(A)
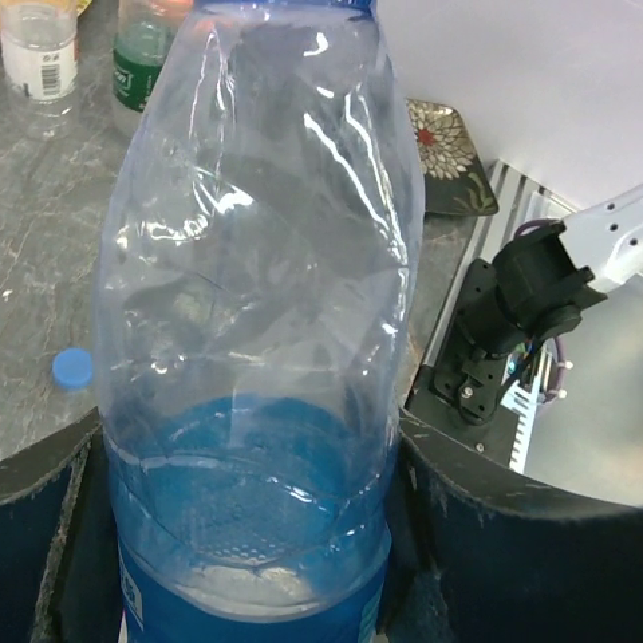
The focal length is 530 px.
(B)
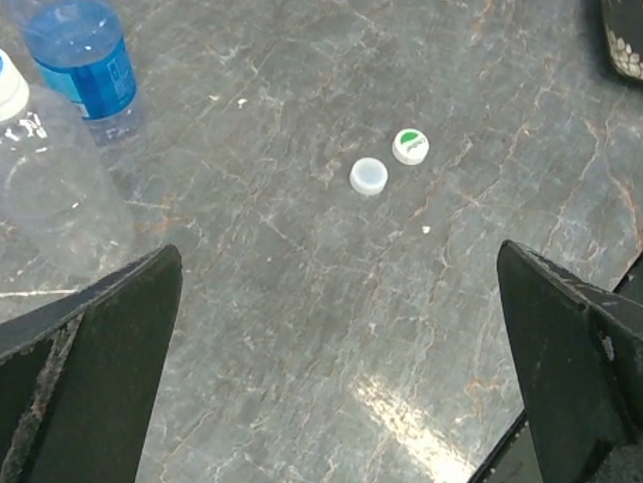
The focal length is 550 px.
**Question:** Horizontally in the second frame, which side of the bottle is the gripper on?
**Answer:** Right

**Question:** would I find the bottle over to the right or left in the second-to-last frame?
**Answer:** Left

